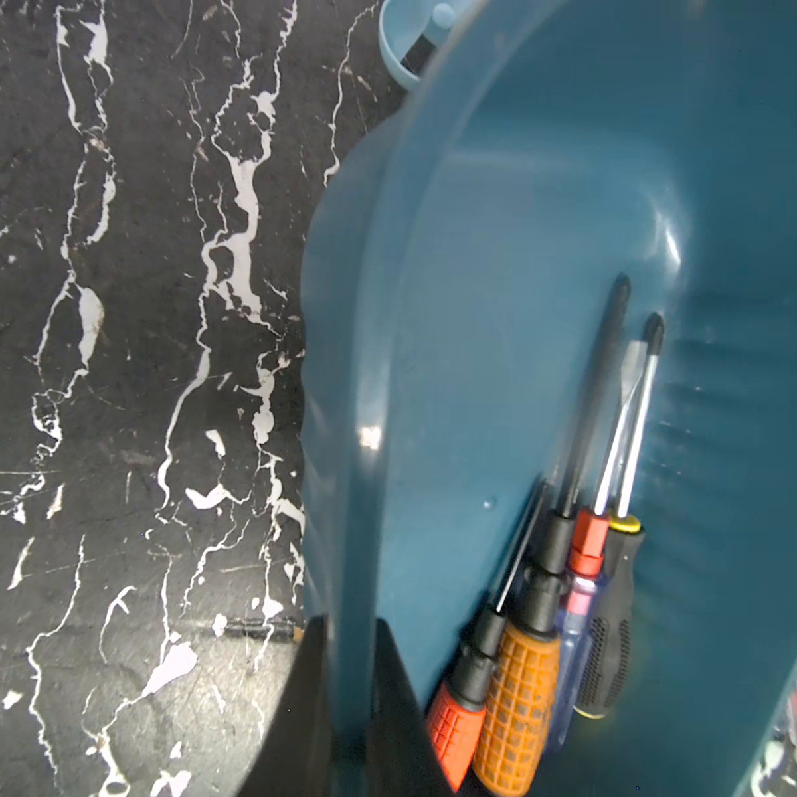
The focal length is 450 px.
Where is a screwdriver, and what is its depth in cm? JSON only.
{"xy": [606, 643], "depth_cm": 18.0}
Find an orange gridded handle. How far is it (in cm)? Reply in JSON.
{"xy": [521, 693], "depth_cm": 16.8}
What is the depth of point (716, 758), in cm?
15.7
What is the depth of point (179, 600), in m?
0.175
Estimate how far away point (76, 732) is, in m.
0.167
